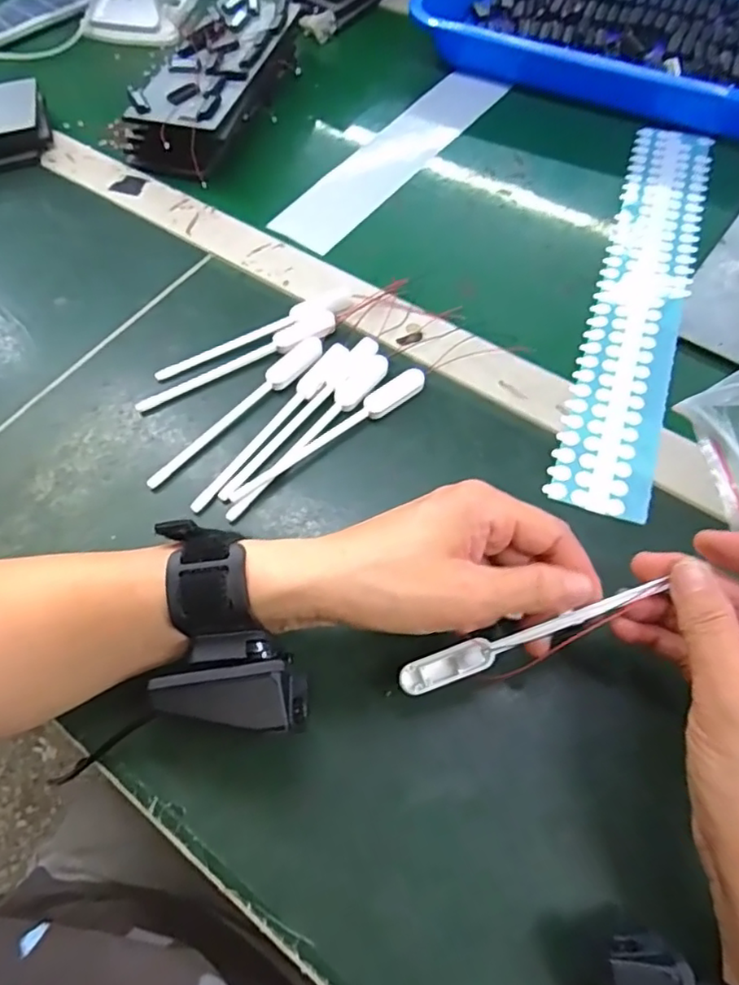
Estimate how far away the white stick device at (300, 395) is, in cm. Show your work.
Edges: (346, 348), (190, 505)
True span ~ 13.9 cm
Span in the image = sqrt((346 - 190)**2 + (505 - 348)**2) = 221 px
Focal length ~ 610 px
Distance = focal length * true span / span in the image = 610 * 13.9 / 221 = 38.4 cm
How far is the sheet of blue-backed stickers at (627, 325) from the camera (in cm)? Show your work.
Edges: (670, 130), (594, 513)
True span ~ 28.0 cm
Span in the image = sqrt((670 - 594)**2 + (513 - 130)**2) = 390 px
Distance = focal length * true span / span in the image = 610 * 28.0 / 390 = 43.8 cm
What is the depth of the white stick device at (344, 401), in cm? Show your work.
Edges: (378, 355), (226, 519)
True span ~ 14.0 cm
Span in the image = sqrt((378 - 226)**2 + (519 - 355)**2) = 224 px
Distance = focal length * true span / span in the image = 610 * 14.0 / 224 = 38.1 cm
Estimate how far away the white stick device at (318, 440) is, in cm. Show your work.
Edges: (230, 501), (423, 373)
True span ~ 14.4 cm
Span in the image = sqrt((423 - 230)**2 + (501 - 373)**2) = 232 px
Distance = focal length * true span / span in the image = 610 * 14.4 / 232 = 37.9 cm
